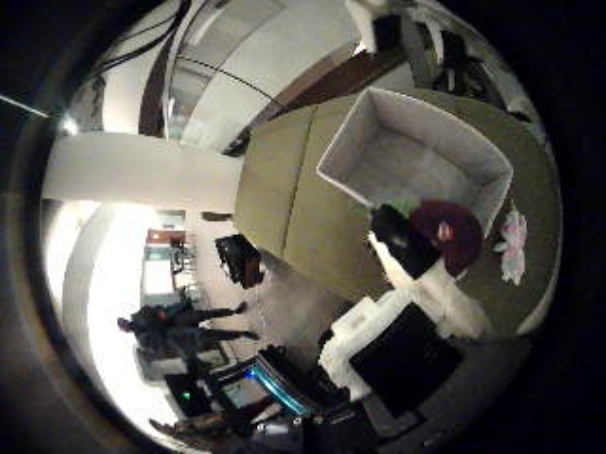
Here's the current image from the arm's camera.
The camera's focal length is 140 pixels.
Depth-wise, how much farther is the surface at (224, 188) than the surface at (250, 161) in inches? Approx. 9.5 in
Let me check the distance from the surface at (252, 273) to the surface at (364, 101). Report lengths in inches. Approx. 49.7 in
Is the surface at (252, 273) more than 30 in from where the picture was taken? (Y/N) Y
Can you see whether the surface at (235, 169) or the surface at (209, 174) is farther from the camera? The surface at (235, 169)
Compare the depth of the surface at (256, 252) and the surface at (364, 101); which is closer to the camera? The surface at (364, 101)
